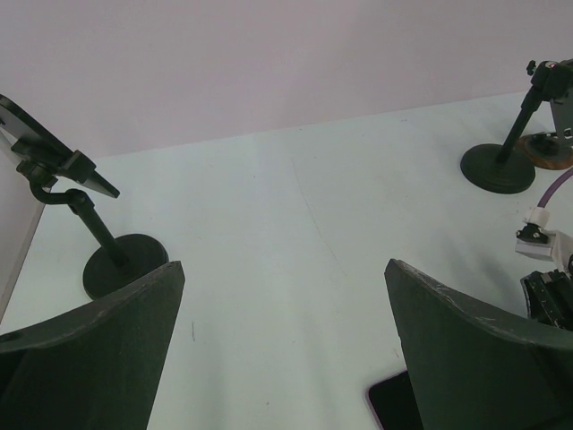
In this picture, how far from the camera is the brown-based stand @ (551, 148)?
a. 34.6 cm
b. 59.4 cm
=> b. 59.4 cm
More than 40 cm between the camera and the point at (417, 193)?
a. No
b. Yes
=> b. Yes
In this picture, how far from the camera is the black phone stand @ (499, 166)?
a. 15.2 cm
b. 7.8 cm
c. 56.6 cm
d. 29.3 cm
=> c. 56.6 cm
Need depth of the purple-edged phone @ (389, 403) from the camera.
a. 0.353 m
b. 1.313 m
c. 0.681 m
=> a. 0.353 m
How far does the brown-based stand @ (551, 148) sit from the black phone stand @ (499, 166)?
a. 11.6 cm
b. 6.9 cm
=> a. 11.6 cm
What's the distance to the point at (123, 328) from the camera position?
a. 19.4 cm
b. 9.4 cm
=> b. 9.4 cm
